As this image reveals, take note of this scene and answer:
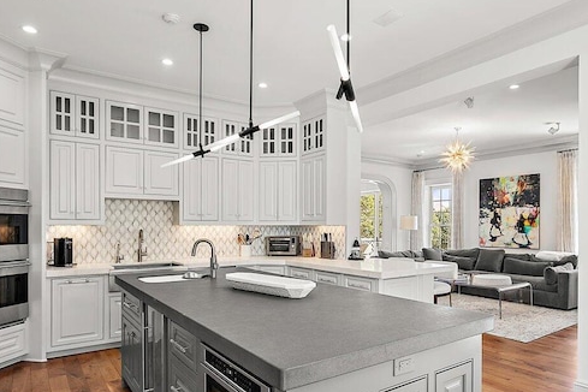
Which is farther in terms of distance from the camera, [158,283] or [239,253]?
[239,253]

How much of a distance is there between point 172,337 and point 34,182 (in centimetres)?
283

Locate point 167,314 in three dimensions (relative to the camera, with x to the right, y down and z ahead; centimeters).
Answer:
(-62, 59, 213)

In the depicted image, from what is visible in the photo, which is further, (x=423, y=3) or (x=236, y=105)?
(x=236, y=105)

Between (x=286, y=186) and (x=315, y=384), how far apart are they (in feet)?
14.8

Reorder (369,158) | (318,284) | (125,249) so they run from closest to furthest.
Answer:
(318,284)
(125,249)
(369,158)

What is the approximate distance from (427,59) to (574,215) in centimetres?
551

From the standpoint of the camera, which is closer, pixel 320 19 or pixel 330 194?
pixel 320 19

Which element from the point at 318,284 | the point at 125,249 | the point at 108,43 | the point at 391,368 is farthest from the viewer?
the point at 125,249

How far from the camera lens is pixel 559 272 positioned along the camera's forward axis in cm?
641

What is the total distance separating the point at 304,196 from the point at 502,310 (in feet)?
11.8

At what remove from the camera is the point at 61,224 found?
4.49m

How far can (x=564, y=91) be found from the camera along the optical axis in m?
5.13

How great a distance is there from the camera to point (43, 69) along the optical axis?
4.23 m

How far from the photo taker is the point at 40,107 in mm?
4244

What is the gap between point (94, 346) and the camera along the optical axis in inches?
176

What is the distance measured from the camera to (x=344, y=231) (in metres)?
5.26

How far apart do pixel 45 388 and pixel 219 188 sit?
2.80 meters

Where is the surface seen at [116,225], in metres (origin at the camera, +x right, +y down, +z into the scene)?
(-2.04, 0.35, 5.05)

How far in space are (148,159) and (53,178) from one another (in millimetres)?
968

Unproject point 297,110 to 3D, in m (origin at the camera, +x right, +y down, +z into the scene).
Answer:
(0.06, -1.11, 5.67)

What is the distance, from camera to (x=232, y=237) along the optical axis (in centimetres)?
581

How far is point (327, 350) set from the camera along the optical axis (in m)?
1.34
